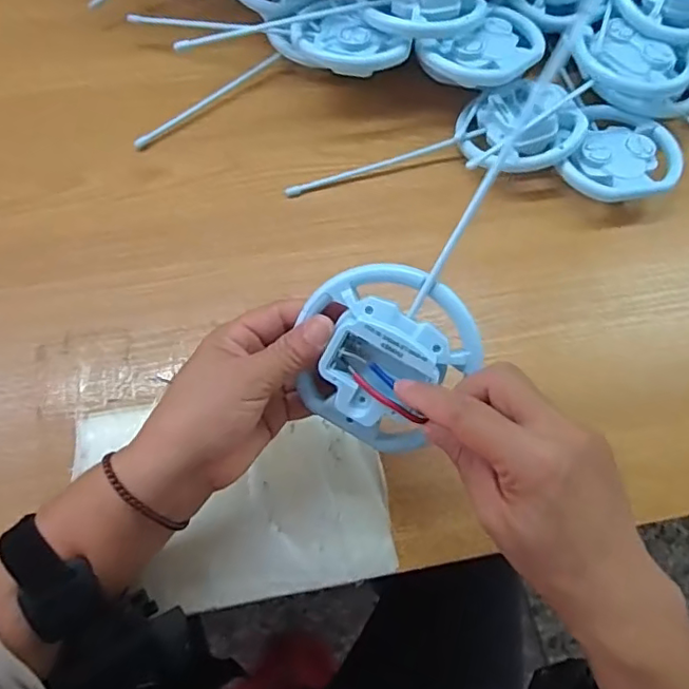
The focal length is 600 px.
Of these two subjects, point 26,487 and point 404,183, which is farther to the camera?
point 404,183

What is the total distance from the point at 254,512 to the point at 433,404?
168mm

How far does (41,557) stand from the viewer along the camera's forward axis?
0.304 metres

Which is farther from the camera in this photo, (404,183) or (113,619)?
(404,183)

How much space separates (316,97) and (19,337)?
0.320m

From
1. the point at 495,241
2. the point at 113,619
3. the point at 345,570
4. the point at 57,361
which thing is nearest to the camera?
the point at 113,619

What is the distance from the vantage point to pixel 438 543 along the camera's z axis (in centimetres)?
38.9

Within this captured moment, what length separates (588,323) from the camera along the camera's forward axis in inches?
17.99

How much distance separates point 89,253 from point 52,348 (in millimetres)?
81

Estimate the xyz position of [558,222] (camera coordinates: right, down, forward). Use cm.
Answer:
(17.6, -10.1, 49.2)

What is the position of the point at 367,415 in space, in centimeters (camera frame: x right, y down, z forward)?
(1.3, 3.8, 32.8)

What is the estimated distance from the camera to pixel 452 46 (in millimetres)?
492

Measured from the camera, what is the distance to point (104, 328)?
451 mm

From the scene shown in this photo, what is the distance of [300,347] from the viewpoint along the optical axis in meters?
0.325

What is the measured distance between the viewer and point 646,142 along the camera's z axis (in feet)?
1.616

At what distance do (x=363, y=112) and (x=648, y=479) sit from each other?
37.8 cm

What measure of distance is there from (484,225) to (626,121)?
0.156 meters

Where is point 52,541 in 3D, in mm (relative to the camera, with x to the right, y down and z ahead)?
(-146, 98, 303)

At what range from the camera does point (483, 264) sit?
479 millimetres

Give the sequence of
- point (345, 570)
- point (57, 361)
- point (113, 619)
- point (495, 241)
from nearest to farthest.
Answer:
point (113, 619)
point (345, 570)
point (57, 361)
point (495, 241)

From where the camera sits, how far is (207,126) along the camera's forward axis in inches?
20.58

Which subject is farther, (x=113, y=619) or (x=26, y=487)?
(x=26, y=487)

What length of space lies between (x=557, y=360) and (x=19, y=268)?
0.418 m
